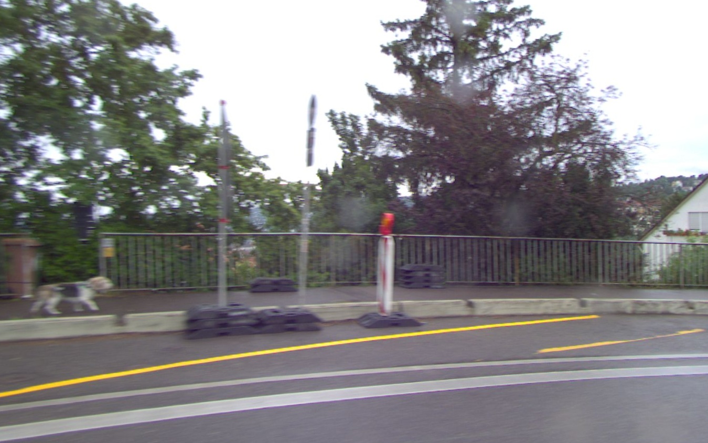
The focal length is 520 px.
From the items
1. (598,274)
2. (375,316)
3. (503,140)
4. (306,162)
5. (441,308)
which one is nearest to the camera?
(306,162)

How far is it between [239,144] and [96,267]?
11.9 feet

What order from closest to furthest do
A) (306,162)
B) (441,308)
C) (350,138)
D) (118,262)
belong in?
(306,162) < (441,308) < (118,262) < (350,138)

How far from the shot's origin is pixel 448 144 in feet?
37.0

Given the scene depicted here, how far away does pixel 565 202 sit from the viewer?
11.4 metres

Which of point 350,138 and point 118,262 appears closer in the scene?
point 118,262

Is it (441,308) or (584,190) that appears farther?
(584,190)

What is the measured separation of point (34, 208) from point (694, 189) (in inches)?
1551

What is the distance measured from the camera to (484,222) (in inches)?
441

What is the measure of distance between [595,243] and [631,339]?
5328 millimetres

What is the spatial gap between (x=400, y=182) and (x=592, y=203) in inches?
179

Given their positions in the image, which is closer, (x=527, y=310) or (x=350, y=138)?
(x=527, y=310)

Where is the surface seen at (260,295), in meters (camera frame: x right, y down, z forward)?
(-1.58, 1.20, 8.74)

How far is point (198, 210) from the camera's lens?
34.0ft

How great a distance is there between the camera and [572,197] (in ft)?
36.5

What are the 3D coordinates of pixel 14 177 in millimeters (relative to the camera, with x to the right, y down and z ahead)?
(-6860, -861, 10506)

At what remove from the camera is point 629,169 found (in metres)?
12.8

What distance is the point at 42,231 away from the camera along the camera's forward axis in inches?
364

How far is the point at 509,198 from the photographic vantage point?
11.3m

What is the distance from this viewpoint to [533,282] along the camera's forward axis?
39.1ft

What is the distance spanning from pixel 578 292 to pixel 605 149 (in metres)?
3.58

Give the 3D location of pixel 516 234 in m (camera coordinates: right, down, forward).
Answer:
(3.80, 0.29, 12.06)

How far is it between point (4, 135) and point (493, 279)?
9.92 meters
